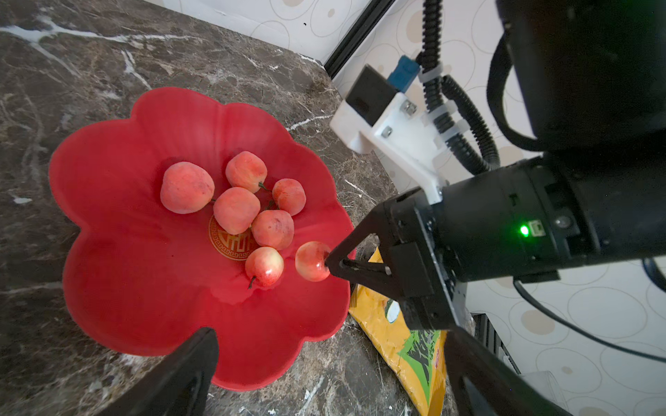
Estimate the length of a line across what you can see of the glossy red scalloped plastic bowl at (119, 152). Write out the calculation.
True size ≈ 22.8 cm
Opposite edges: (158, 355), (245, 103)
Size in the image = √((245 - 158)² + (355 - 103)²) = 267 px
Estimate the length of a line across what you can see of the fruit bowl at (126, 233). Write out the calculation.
True size ≈ 22.8 cm
Opposite edges: (158, 355), (245, 103)
Size in the image = √((245 - 158)² + (355 - 103)²) = 267 px
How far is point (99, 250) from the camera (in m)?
0.140
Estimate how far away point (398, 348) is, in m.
0.301
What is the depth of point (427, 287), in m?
0.116
